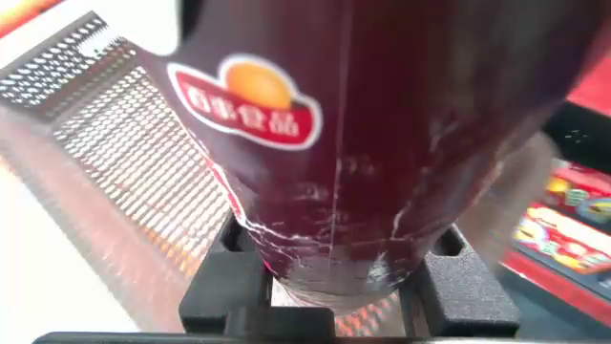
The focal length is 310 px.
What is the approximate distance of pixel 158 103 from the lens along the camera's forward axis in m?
0.408

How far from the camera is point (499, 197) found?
11.01 inches

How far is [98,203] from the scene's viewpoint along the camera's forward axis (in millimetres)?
343

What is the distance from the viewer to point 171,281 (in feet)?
0.989

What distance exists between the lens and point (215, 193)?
351 mm

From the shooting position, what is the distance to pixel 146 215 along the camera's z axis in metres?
0.344
